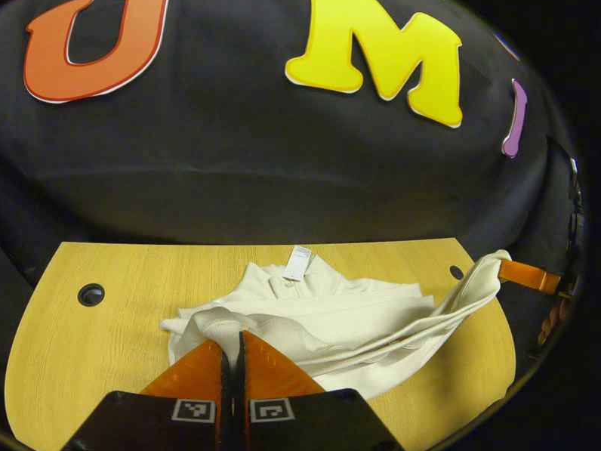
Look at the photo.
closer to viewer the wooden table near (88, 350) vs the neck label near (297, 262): The wooden table
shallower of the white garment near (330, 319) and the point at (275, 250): The white garment near (330, 319)
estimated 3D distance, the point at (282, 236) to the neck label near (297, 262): 6.5 cm
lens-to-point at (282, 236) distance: 47.4 cm
